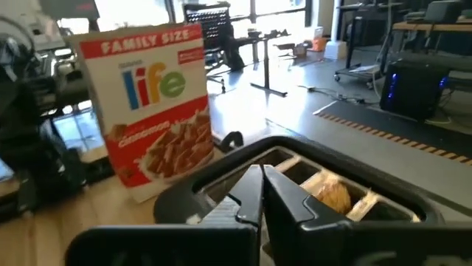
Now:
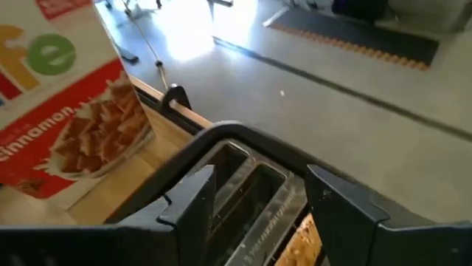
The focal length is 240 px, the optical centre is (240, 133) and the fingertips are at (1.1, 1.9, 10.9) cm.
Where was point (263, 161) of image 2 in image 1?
[303, 160]
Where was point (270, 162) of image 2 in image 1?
[308, 161]
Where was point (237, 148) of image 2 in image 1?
[284, 152]
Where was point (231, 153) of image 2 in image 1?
[279, 156]
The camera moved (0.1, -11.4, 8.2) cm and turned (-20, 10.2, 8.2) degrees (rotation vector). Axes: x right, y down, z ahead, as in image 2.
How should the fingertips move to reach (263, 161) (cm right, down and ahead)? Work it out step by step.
Same point in image 1: (303, 160)
Lens distortion: small
With the camera's turn undone = (303, 160) rotated by (20, -10.2, -8.2) degrees = (257, 69)
Shift in y = 69 − 161 = -92 px
Pixels from centre = 69 − 133 = -64 px
Depth = (focal length × move down − pixels from centre × move ahead) ÷ shift = (240 × (-11.4) − (-64) × 8.2) ÷ (-92) = (-2736 − (-524.8)) ÷ (-92) = -2211.2 ÷ (-92) = 24.0 cm
Right of the camera = (x − centre x) × depth ÷ focal length = (263 − 240) × 24.0 ÷ 240 = 2.3 cm
Down from the camera = (y − centre y) × depth ÷ focal length = (161 − 133) × 24.0 ÷ 240 = 2.8 cm
From the fingertips = (right, down, depth) − fingertips = (2.3, 2.8, 24.0) − (1.1, 1.9, 10.9) = (1.2, 0.9, 13.1) cm
If I closed now, would that point be between the fingertips? no
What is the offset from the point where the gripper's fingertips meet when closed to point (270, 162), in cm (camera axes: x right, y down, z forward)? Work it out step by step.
Same point in image 1: (308, 161)
Lens distortion: small
With the camera's turn undone = (308, 161) rotated by (20, -10.2, -8.2) degrees = (262, 70)
Shift in y = 70 − 162 = -92 px
Pixels from centre = 70 − 133 = -63 px
Depth = (focal length × move down − pixels from centre × move ahead) ÷ shift = (240 × (-11.4) − (-63) × 8.2) ÷ (-92) = (-2736 − (-516.6)) ÷ (-92) = -2219.4 ÷ (-92) = 24.1 cm
Right of the camera = (x − centre x) × depth ÷ focal length = (270 − 240) × 24.1 ÷ 240 = 3.0 cm
Down from the camera = (y − centre y) × depth ÷ focal length = (162 − 133) × 24.1 ÷ 240 = 2.9 cm
From the fingertips = (right, down, depth) − fingertips = (3.0, 2.9, 24.1) − (1.1, 1.9, 10.9) = (1.9, 1.0, 13.2) cm
If I closed now, would that point be between the fingertips? no
